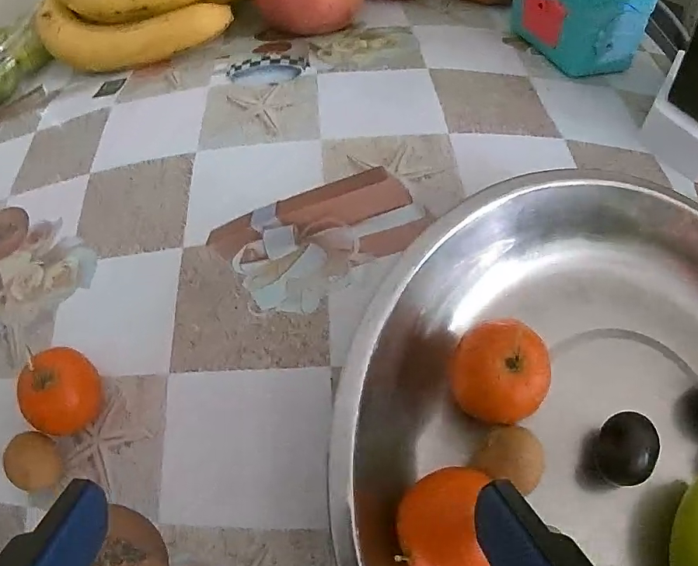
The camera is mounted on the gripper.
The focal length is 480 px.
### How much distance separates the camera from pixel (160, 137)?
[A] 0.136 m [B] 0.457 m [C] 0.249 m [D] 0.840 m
[C]

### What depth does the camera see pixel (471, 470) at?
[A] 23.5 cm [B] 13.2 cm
[B]

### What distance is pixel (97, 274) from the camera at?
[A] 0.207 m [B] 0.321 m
[A]

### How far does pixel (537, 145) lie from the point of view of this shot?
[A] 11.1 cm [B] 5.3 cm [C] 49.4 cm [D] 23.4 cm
[D]

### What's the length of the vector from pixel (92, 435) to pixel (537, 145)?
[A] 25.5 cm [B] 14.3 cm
[A]

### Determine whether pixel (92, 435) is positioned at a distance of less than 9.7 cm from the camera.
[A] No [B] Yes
[A]

